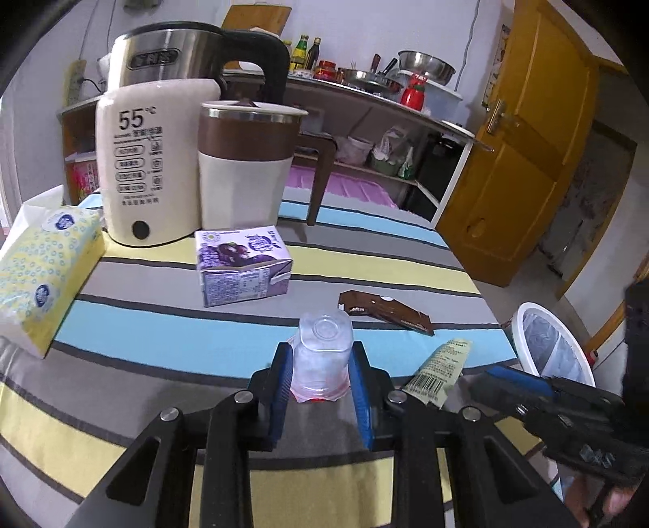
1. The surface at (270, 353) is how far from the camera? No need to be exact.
16 centimetres.
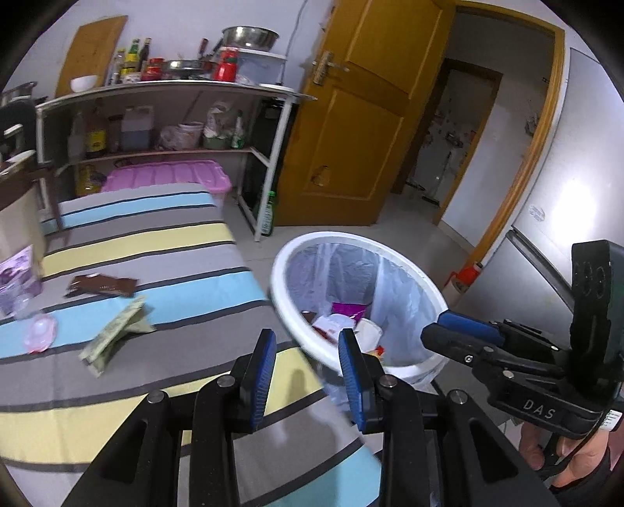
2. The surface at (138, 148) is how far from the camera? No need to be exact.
78 centimetres.
